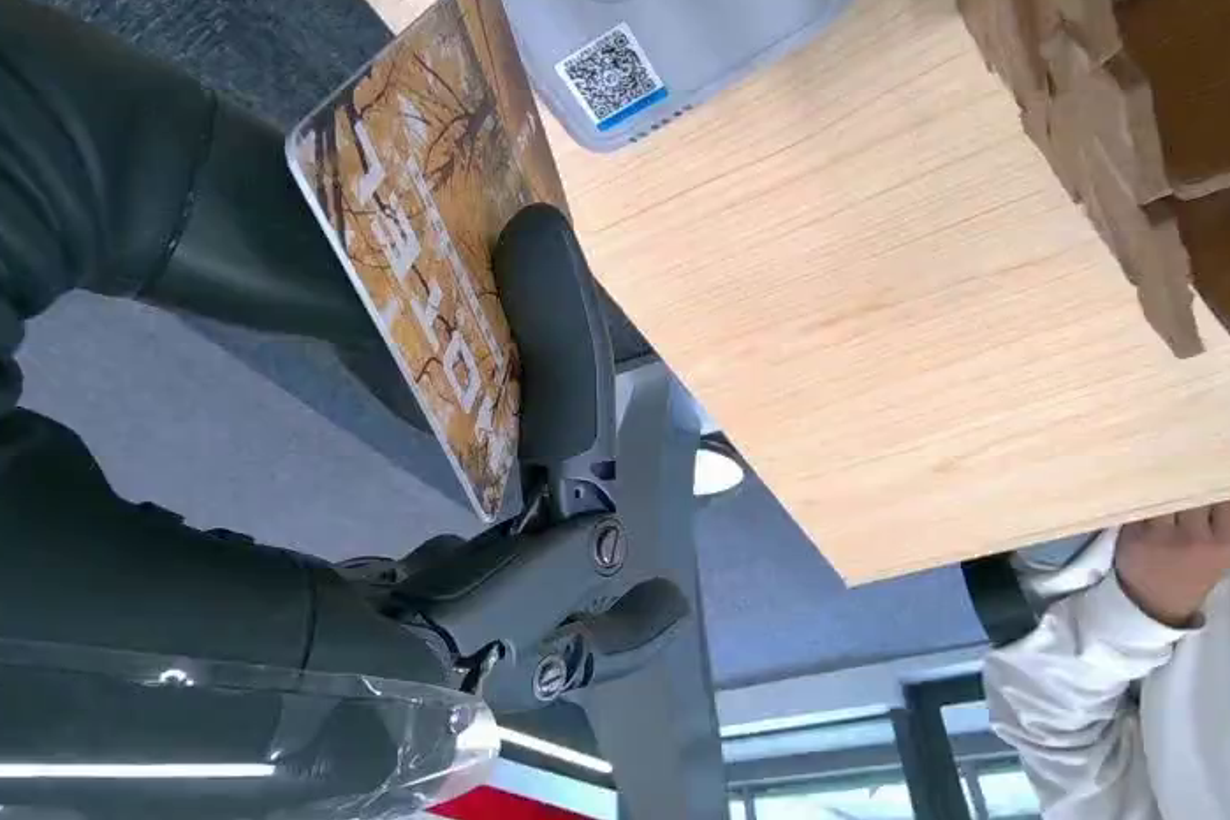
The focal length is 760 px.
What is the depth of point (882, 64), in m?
0.24
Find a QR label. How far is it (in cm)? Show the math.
Location: (615, 74)
Edges: (588, 42), (633, 113)
Apparent size = sqrt((633 - 588)^2 + (113 - 42)^2) = 84 px
True size ≈ 2.3 cm
Depth = focal length * true size / apparent size = 760 * 2.3 / 84 = 20.8 cm
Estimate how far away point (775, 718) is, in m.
3.63
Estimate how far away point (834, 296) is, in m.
0.32
